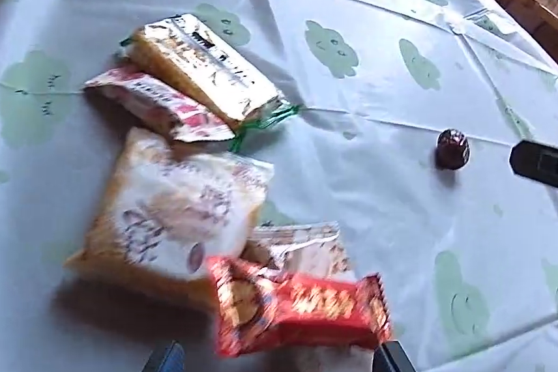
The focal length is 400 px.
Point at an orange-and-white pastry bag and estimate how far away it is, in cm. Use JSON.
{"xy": [166, 219], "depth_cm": 15.3}
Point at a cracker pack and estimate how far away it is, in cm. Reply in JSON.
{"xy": [206, 66], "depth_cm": 20.6}
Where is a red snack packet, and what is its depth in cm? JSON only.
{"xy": [296, 307], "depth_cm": 14.1}
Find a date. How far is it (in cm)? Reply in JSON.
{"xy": [450, 148], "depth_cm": 26.4}
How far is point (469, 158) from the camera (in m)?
0.268
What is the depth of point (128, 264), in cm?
14.1
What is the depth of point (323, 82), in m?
0.265
